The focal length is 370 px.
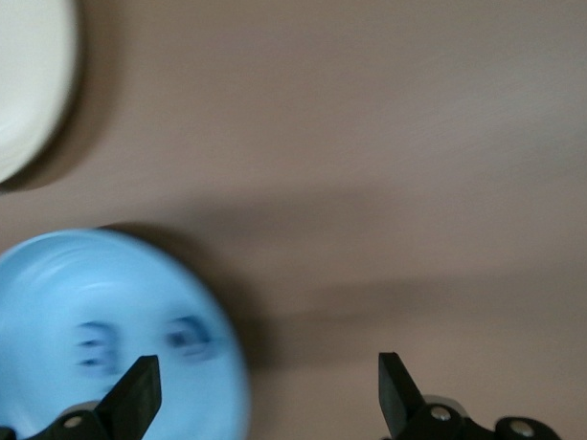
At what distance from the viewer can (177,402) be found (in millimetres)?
241

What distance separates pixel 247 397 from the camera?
9.47 inches

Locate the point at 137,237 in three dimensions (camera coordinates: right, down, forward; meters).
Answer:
(-0.103, 0.012, 0.243)

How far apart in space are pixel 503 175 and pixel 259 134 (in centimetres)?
13.8

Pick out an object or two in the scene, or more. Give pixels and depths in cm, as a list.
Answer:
- blurred blue plate [44,308]: 25.1 cm

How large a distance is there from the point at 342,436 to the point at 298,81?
221 millimetres

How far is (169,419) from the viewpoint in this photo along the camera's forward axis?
0.801 feet

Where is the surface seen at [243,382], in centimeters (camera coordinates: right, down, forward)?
(-3.2, 10.6, 24.0)

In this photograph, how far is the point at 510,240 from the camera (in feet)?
0.662

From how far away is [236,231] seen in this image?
9.06 inches

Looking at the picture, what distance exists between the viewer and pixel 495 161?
19.9 centimetres

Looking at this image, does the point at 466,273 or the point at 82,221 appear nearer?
the point at 466,273

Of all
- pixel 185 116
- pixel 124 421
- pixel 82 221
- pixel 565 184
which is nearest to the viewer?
pixel 124 421

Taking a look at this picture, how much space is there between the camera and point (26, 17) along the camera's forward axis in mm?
235

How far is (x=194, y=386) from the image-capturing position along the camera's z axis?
237 millimetres

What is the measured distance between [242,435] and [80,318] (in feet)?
0.440

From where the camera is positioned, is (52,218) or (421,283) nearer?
(421,283)

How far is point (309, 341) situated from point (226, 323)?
2.14 inches
